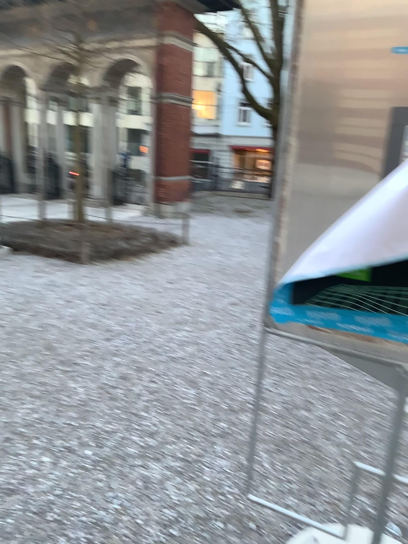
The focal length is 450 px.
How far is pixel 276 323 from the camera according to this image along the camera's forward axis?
61.1 inches

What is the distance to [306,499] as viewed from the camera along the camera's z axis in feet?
6.79

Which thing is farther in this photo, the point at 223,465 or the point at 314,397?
the point at 314,397

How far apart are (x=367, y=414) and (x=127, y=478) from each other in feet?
4.99

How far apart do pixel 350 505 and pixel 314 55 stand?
6.09ft

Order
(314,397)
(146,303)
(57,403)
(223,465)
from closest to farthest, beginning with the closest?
(223,465), (57,403), (314,397), (146,303)

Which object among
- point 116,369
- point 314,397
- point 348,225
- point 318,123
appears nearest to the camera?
point 348,225

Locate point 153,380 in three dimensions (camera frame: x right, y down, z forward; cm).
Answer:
(-35, 79, 314)

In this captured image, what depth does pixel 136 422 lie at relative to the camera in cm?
262

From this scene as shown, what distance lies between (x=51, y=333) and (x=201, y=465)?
6.84 ft

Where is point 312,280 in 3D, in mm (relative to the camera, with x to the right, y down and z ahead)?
(347, 46, 1440)

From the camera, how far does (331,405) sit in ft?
9.54

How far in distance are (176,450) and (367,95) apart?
1932mm

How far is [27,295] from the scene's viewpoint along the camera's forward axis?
4.89 metres

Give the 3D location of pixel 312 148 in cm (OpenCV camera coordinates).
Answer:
(33, -36, 138)

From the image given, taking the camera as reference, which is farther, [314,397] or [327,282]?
[314,397]

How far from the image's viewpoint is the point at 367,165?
1.32 meters

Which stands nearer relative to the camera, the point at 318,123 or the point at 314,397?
the point at 318,123

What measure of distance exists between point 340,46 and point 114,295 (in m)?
4.04

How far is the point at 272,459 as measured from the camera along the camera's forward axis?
2373 millimetres

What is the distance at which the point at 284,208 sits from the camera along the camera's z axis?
1.46 meters

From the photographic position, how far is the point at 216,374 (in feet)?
10.8

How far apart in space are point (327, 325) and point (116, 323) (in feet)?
9.75
